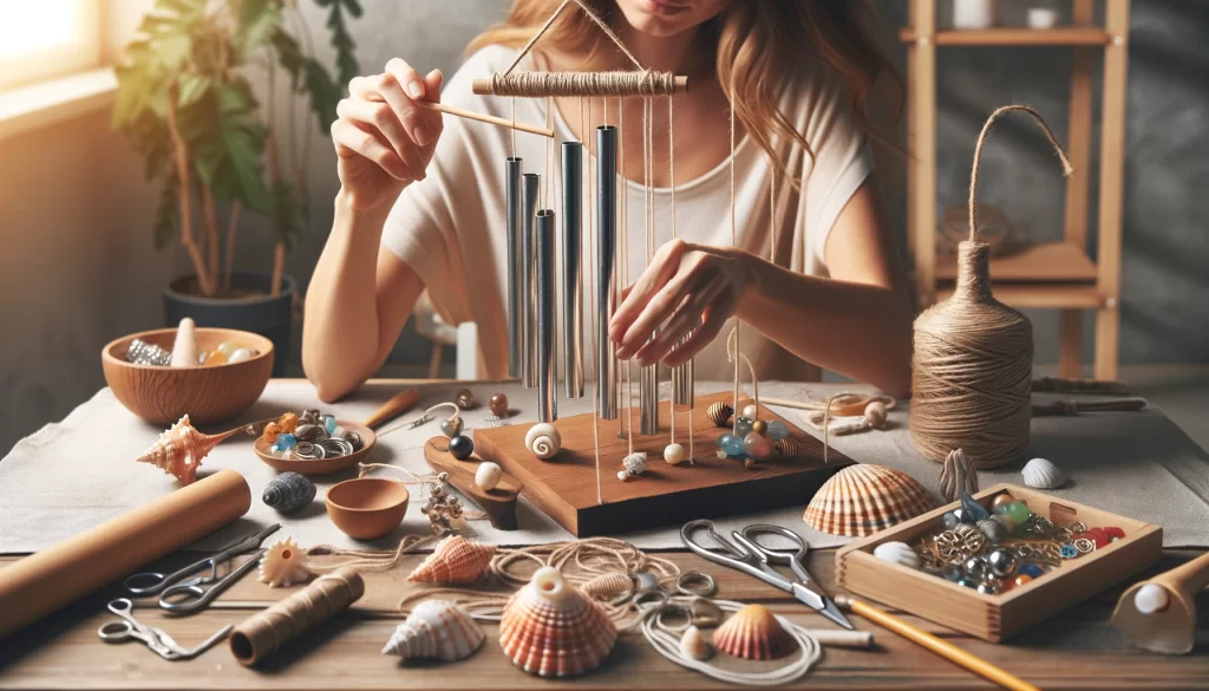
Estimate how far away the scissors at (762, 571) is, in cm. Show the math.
Opposite edges: (680, 532), (844, 614)
True span across the line of sight ≈ 19.0 cm
Span in the image = √((844 − 680)² + (614 − 532)²) = 183 px
Focal length ≈ 1220 px
Distance = focal length × true span / span in the image = 1220 × 19.0 / 183 = 126.7 cm
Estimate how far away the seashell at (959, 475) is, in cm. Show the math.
Opposite edges: (958, 448), (958, 500)
True span across the line of sight ≈ 6.0 cm
Span in the image = 500 − 448 = 52 px
Distance = focal length × true span / span in the image = 1220 × 6.0 / 52 = 140.8 cm
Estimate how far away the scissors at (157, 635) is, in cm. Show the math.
Opposite edges: (106, 607), (227, 637)
True span across the line of sight ≈ 11.2 cm
Span in the image = √((227 − 106)² + (637 − 607)²) = 125 px
Distance = focal length × true span / span in the image = 1220 × 11.2 / 125 = 109.3 cm
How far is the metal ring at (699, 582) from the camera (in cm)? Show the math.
Opposite edges: (675, 581), (718, 587)
True span across the line of sight ≈ 4.2 cm
Span in the image = √((718 − 675)² + (587 − 581)²) = 43 px
Distance = focal length × true span / span in the image = 1220 × 4.2 / 43 = 119.2 cm
